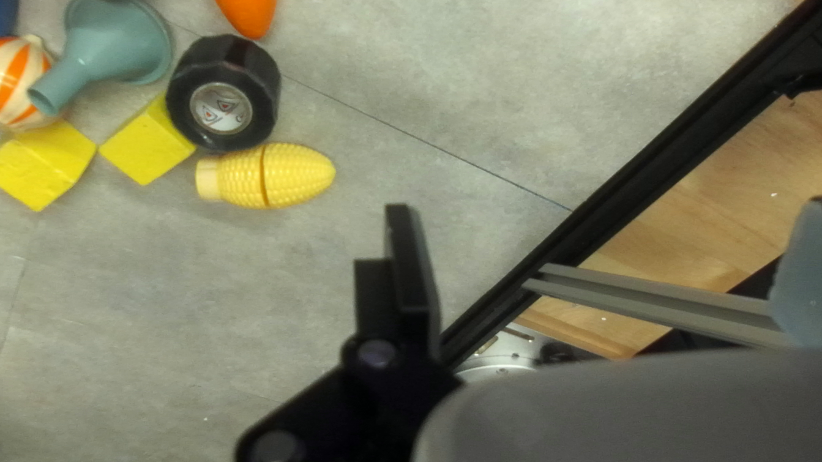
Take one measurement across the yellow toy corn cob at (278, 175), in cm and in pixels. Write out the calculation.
Real span ≈ 8.0 cm
Endpoints: (195, 175), (335, 175)
Span in pixels = 335 - 195 = 140 px
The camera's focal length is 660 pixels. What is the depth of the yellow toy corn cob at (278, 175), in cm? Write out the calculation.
Distance = focal length * real span / span in pixels = 660 * 8.0 / 140 = 37.7 cm
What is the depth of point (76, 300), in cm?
50.5
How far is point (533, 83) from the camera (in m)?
0.357
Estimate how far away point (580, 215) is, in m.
0.419
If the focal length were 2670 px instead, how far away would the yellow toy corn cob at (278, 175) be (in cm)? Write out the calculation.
Distance = focal length * real span / span in pixels = 2670 * 8.0 / 140 = 152.6 cm
